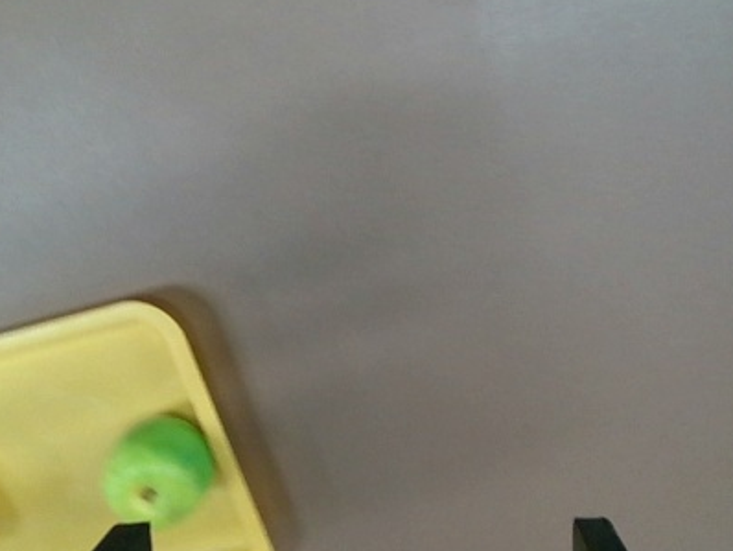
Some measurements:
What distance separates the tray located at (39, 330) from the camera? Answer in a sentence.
The depth of the tray located at (39, 330) is 21.7 inches.
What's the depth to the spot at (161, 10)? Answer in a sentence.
The picture puts the spot at (161, 10) at a depth of 19.3 inches.
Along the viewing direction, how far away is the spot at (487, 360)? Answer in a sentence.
In camera coordinates, the spot at (487, 360) has a depth of 21.2 inches.
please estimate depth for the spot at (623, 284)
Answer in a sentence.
The spot at (623, 284) is at a depth of 19.9 inches.
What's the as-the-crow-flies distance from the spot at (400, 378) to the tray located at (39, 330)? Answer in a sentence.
The spot at (400, 378) and the tray located at (39, 330) are 10.8 inches apart.
